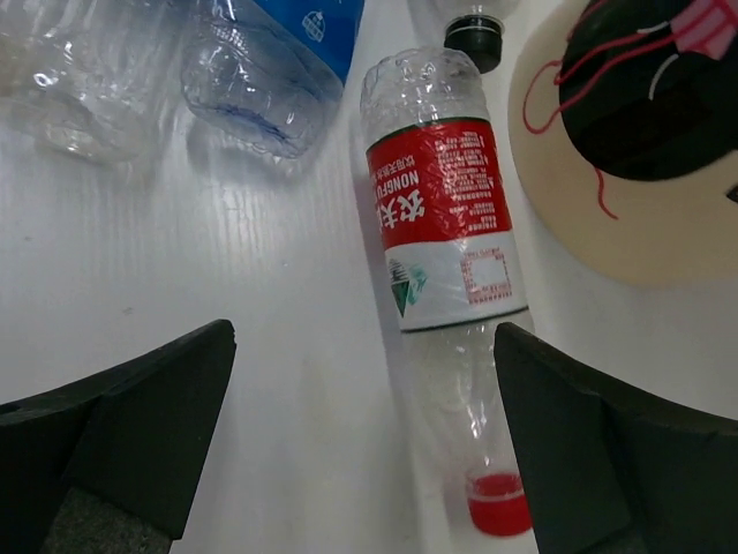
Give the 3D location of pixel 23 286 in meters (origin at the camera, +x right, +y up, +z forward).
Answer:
(-0.154, -0.006, 0.194)

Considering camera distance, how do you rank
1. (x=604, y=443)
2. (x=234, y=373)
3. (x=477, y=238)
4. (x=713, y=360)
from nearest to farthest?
(x=604, y=443), (x=477, y=238), (x=234, y=373), (x=713, y=360)

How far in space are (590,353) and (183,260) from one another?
0.792 feet

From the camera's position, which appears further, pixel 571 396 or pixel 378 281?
pixel 378 281

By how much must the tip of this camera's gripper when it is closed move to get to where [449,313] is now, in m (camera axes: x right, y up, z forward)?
(0.036, 0.002, 0.044)

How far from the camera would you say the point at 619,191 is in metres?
0.237

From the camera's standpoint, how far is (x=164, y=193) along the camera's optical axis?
0.706 ft

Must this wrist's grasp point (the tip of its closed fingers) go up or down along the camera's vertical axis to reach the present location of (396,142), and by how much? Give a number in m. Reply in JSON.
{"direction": "up", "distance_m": 0.077}

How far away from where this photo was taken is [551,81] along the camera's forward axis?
247 millimetres

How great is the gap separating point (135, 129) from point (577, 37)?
0.226 m

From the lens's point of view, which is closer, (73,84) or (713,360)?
(73,84)

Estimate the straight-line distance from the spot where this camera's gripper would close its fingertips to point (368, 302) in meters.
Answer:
0.091

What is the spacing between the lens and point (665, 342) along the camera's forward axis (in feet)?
0.987

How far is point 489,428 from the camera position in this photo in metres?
0.210

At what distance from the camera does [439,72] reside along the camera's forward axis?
0.204 m

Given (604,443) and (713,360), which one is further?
(713,360)

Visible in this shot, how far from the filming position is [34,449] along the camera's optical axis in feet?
0.211

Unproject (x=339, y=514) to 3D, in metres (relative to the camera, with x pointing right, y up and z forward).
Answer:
(-0.020, -0.120, 0.224)

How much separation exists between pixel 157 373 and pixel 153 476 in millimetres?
22

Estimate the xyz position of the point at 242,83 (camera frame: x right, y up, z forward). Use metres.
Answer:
(-0.058, 0.081, 0.192)

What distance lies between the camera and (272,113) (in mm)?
194

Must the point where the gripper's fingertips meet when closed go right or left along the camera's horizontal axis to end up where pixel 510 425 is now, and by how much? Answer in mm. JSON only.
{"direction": "right", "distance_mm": 44}

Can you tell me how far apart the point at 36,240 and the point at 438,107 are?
0.187m

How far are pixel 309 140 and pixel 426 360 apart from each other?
0.388ft

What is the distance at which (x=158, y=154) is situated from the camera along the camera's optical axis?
0.216 metres

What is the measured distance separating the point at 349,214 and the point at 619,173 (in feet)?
0.455

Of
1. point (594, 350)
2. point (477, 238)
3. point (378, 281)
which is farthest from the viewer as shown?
point (594, 350)
